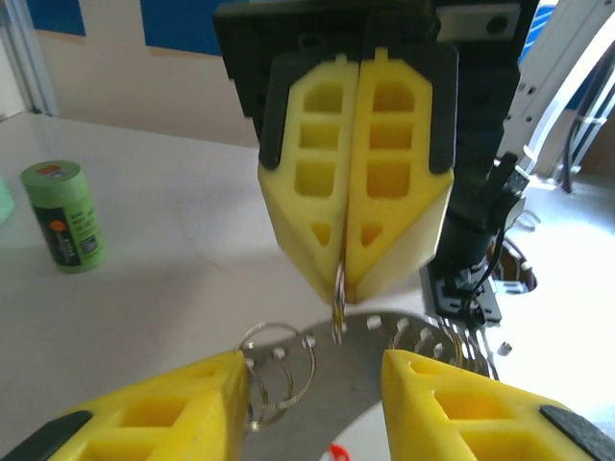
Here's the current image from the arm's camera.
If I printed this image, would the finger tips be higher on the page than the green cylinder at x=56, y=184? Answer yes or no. No.
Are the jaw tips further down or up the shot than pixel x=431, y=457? Up.
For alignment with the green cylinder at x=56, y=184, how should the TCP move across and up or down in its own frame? Left: 22.9 cm; down: 3.7 cm.
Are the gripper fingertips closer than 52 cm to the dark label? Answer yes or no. Yes.
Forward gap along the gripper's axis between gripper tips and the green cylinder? 24.9 cm.
